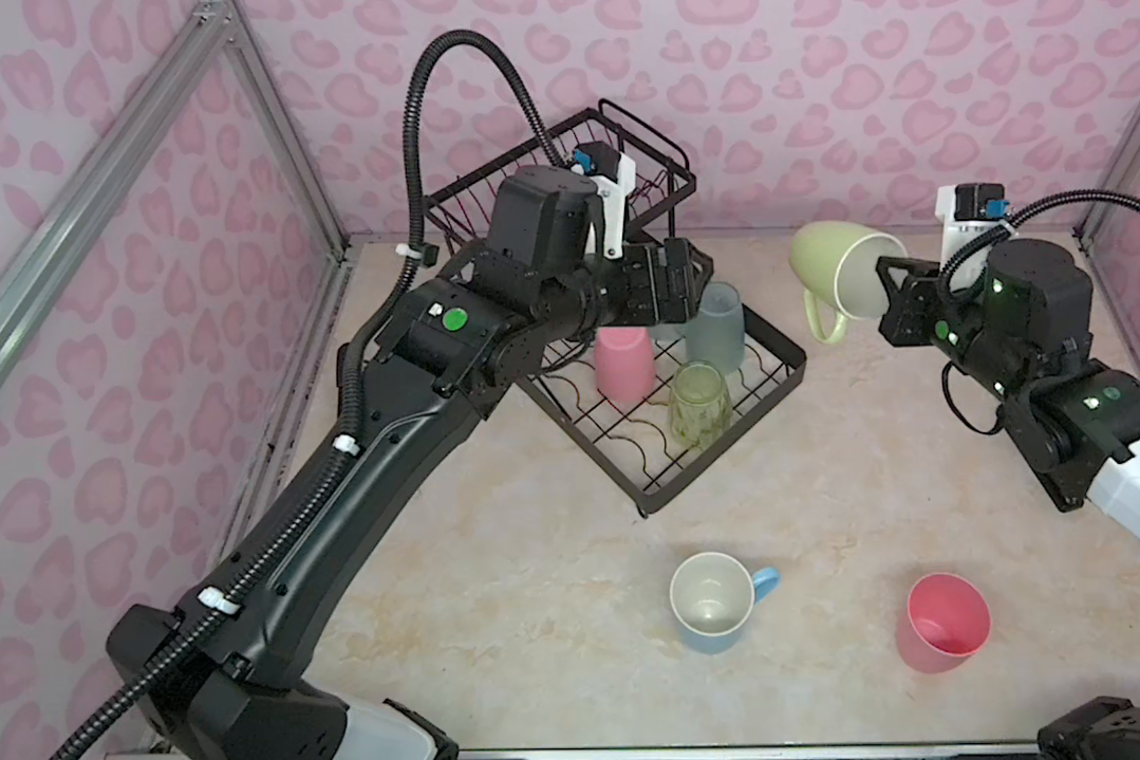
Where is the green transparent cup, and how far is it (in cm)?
(701, 408), 91.9 cm
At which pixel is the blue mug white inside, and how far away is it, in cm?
(713, 594), 86.5 cm
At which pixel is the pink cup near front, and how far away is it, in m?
(945, 622), 0.848 m
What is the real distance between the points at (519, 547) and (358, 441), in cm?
51.5
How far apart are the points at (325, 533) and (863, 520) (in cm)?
67.3
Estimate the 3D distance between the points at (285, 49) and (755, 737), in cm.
97.8
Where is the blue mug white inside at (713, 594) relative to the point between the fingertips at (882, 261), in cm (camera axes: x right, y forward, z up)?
-15.7, 10.4, -35.9
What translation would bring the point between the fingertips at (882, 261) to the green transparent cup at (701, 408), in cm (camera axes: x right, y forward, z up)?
-16.9, 15.9, -16.3
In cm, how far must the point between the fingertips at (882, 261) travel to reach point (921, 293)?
10.7
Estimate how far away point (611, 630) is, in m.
0.856
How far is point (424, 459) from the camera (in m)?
0.468
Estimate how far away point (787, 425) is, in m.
1.011
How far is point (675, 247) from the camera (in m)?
0.621
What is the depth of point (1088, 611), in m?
0.871
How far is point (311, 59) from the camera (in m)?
1.026
